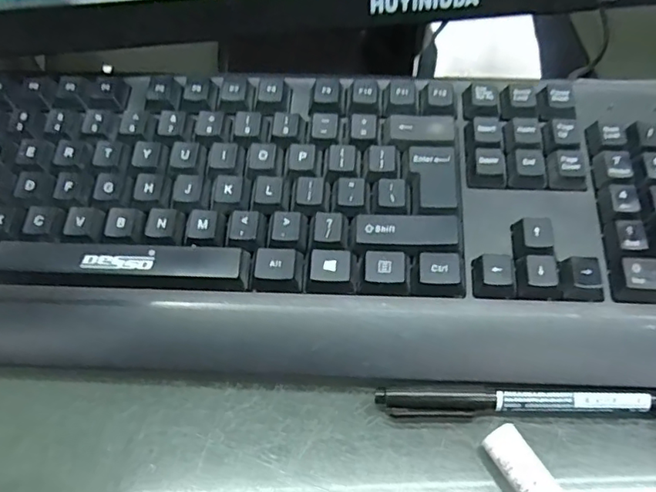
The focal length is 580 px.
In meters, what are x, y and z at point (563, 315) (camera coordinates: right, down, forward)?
(0.103, 0.031, 0.247)

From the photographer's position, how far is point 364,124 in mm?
292

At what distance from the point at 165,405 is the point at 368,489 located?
0.095 meters

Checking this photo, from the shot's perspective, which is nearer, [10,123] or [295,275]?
[295,275]

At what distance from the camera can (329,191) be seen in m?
0.275

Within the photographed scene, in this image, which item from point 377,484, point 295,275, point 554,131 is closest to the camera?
point 377,484

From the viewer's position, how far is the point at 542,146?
0.920ft

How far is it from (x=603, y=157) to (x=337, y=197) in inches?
5.08

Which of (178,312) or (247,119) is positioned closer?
(178,312)

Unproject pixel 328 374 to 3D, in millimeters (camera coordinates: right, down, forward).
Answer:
(1, 56, 245)

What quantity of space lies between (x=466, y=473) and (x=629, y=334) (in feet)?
0.306

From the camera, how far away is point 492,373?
0.244 m

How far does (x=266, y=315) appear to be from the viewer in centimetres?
25.2

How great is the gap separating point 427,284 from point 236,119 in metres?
0.129

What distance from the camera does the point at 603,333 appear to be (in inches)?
9.62

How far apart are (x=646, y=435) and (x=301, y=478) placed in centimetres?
14.8

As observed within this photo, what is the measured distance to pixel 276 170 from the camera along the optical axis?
28.2 centimetres

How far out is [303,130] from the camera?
0.959 ft

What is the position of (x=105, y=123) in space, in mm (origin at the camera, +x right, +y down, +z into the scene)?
(-112, -61, 301)

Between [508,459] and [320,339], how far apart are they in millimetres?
91

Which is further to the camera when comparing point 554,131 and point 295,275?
point 554,131

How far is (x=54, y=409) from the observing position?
24.8 cm

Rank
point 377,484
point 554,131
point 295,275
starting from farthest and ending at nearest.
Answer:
point 554,131 > point 295,275 > point 377,484
